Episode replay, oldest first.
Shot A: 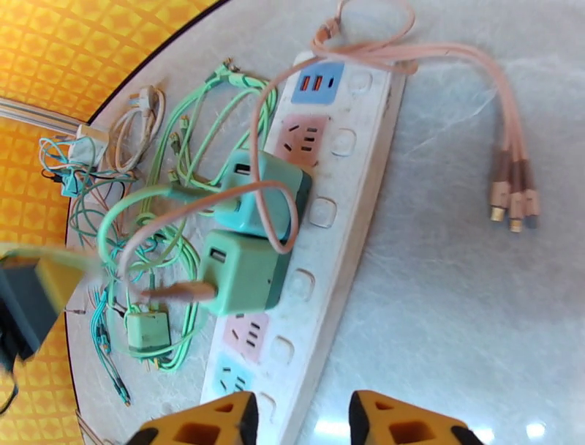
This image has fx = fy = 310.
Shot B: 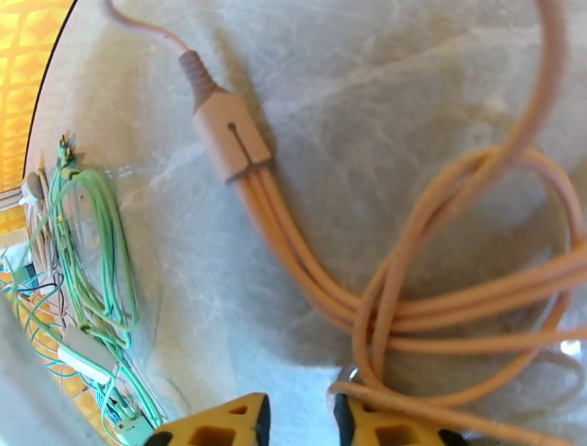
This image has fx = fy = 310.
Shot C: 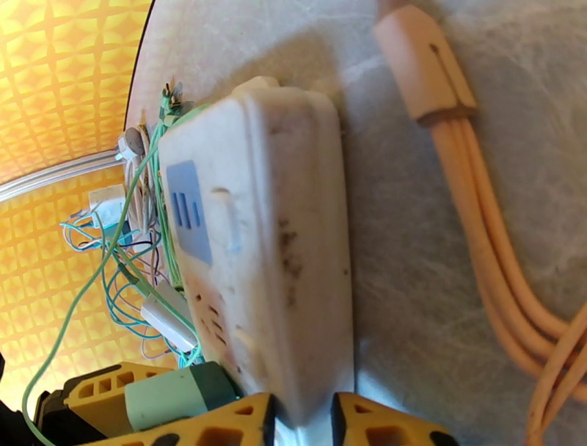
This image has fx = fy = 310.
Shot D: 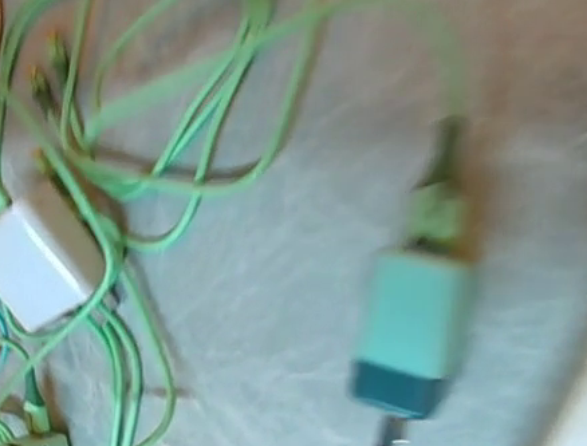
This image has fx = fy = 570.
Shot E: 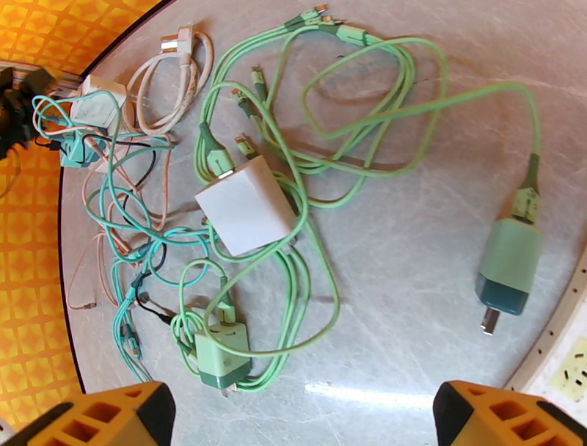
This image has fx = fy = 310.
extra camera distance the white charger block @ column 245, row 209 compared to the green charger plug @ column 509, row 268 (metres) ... 0.062
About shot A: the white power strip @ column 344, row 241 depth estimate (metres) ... 0.164
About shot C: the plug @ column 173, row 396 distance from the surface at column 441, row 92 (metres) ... 0.123
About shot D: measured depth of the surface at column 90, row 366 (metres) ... 0.256
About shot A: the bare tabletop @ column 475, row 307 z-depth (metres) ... 0.148
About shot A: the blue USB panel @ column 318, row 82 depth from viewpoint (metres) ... 0.186
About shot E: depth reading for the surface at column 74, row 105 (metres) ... 0.246
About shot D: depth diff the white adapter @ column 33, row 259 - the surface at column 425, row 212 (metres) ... 0.058
